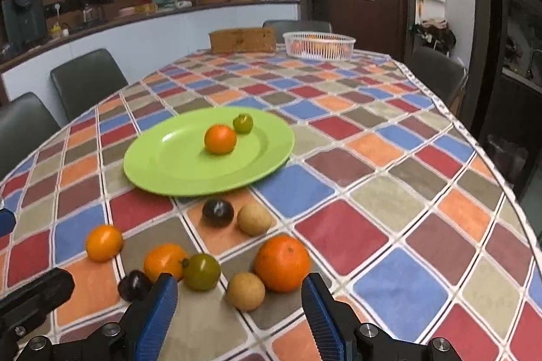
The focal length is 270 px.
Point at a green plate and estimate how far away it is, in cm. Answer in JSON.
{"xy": [166, 168], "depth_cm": 32.0}
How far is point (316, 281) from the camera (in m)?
0.110
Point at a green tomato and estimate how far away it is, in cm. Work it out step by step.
Position in the image: (201, 272)
Edges: (181, 273), (221, 271)
Span in pixels = √((221 − 181)² + (273 − 271)²) = 40 px
Physical span ≈ 2.9 cm
Distance from the camera = focal length × physical span / span in pixels = 270 × 2.9 / 40 = 19.6 cm
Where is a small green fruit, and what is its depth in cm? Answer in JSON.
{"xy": [243, 123], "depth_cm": 35.4}
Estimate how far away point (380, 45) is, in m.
1.816
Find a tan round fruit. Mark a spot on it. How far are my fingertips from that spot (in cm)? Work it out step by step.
Where the fingertips would meet: pixel (242, 279), depth ≈ 12.9 cm
Tan round fruit: pixel (245, 289), depth ≈ 17.2 cm
Ahead = object depth − fingertip depth = 17.2 − 12.9 = 4.3 cm
Right of the fingertips ≈ 0.3 cm
Down from the fingertips ≈ 1.9 cm
Straight-line distance = √(ahead² + right² + down²) = √(4.3² + 0.3² + 1.9²) = 4.7 cm
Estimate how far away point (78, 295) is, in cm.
19.5
